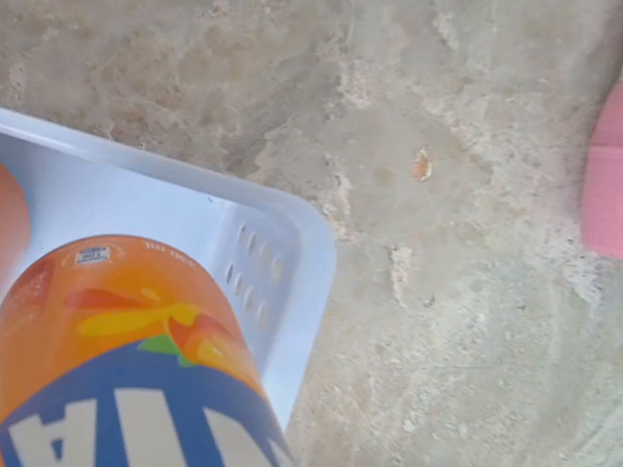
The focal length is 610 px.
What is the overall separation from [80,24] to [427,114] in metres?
0.145

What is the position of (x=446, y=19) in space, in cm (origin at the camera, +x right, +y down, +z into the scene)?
(4.9, -8.0, 26.6)

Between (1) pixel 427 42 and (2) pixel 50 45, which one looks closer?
(2) pixel 50 45

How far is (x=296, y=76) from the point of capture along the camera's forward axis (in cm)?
25.5

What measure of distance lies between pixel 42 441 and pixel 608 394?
0.289 metres

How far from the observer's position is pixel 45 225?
235 mm

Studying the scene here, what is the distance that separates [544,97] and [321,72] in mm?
89

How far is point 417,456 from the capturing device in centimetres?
30.2

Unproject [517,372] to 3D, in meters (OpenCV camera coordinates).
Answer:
(0.080, 0.054, 0.305)

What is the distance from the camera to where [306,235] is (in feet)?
0.592

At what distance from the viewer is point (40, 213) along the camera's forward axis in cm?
23.3

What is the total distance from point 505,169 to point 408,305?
64 millimetres

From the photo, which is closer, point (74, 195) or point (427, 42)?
point (74, 195)

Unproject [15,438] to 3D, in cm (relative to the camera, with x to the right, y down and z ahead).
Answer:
(-3.9, 2.6, 7.5)

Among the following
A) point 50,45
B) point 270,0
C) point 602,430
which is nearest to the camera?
point 50,45

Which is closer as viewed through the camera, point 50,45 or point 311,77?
point 50,45

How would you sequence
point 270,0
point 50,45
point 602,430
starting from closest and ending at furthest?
1. point 50,45
2. point 270,0
3. point 602,430

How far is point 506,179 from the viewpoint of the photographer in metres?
0.286

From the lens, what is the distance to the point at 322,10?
0.252 m

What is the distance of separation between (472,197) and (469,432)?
96 millimetres

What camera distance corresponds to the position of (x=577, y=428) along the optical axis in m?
0.317

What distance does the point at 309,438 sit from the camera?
28.7cm

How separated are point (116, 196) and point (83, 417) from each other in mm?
174
